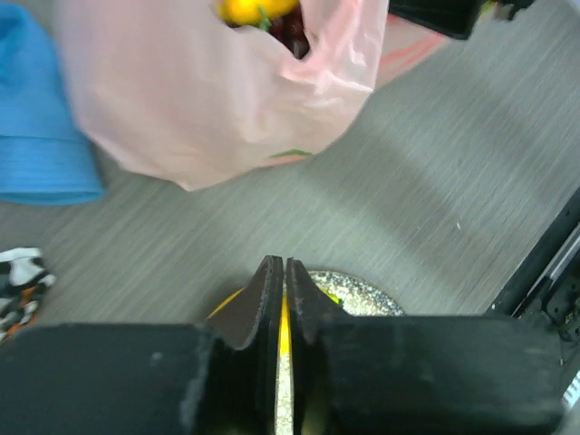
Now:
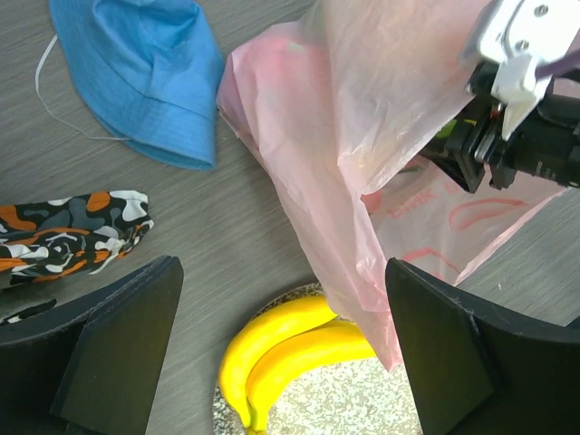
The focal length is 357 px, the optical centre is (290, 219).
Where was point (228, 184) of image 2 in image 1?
[129, 206]
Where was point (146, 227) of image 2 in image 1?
[41, 286]
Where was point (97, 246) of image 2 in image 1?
out of view
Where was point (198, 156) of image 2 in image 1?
[75, 188]
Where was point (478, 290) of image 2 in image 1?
[437, 236]
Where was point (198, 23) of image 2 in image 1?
[25, 28]
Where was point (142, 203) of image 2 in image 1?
[34, 258]
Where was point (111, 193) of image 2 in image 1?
out of view
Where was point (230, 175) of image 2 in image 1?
[128, 195]
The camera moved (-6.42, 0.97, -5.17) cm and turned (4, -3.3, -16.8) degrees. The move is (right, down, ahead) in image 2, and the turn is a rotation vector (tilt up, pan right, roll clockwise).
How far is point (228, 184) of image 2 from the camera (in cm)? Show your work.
Match in image 1: (129, 206)
Lens distortion: small
Without the rotation = (129, 206) rotated by (-4, 3.3, 16.8) degrees = (160, 189)
Disparity in x = 160 - 228 = -68 px
Pixels from centre = 160 - 290 = -130 px
Depth = (focal length * move right - pixels from centre * move ahead) / disparity = (357 * (-6.42) - (-130) * (-5.17)) / (-68) = (-2291.94 - 672.1) / (-68) = -2964.04 / (-68) = 43.6 cm
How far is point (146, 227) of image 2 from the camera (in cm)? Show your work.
Match in image 1: (41, 286)
Lens distortion: small
Without the rotation = (41, 286) rotated by (-4, 3.3, 16.8) degrees = (56, 239)
Disparity in x = 56 - 146 = -90 px
Pixels from centre = 56 - 290 = -234 px
Depth = (focal length * move right - pixels from centre * move ahead) / disparity = (357 * (-6.42) - (-234) * (-5.17)) / (-90) = (-2291.94 - 1209.78) / (-90) = -3501.72 / (-90) = 38.9 cm
